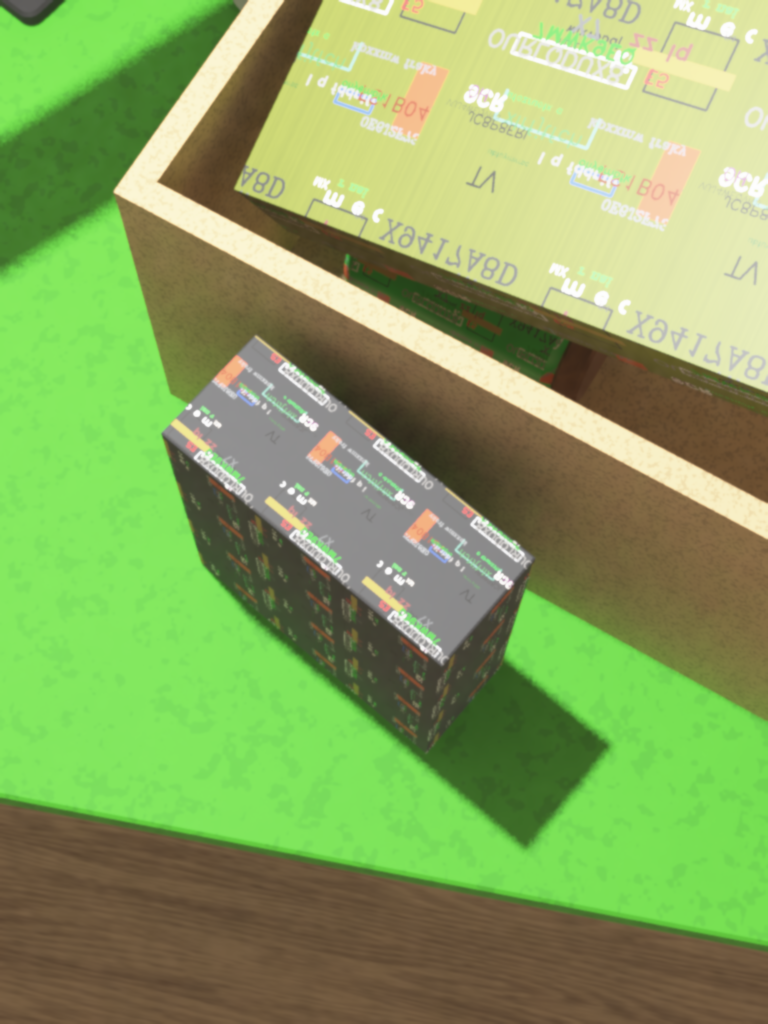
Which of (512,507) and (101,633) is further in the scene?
(101,633)

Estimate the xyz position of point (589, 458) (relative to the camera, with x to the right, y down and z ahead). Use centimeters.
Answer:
(8.4, -2.2, 69.9)

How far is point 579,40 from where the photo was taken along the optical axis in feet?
2.294

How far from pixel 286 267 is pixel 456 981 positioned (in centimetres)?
95.5

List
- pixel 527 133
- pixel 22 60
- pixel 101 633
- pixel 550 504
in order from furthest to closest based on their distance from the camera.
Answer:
1. pixel 22 60
2. pixel 101 633
3. pixel 550 504
4. pixel 527 133

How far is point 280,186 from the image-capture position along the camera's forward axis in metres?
0.740

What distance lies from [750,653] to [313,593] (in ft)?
0.685

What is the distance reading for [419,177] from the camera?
2.346 feet

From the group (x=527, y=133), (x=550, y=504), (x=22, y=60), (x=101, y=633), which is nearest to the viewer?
(x=527, y=133)

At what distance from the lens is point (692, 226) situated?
665 millimetres

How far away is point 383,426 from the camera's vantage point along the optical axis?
2.609 ft

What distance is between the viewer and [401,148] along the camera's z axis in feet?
2.366

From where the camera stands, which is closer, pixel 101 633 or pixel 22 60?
pixel 101 633

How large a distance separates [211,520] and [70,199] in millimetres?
271

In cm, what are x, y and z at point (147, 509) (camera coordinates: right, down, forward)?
(-12.5, -0.1, 90.8)

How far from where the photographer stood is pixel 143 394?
0.929 metres

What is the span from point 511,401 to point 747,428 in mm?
272

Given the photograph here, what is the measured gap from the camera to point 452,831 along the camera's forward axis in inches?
33.66

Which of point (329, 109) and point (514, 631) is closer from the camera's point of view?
point (329, 109)

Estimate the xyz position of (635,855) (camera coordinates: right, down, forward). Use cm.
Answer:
(12.5, 17.1, 85.2)

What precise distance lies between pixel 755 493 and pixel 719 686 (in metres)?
0.111

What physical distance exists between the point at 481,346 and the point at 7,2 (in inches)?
14.15

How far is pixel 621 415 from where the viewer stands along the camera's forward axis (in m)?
0.924
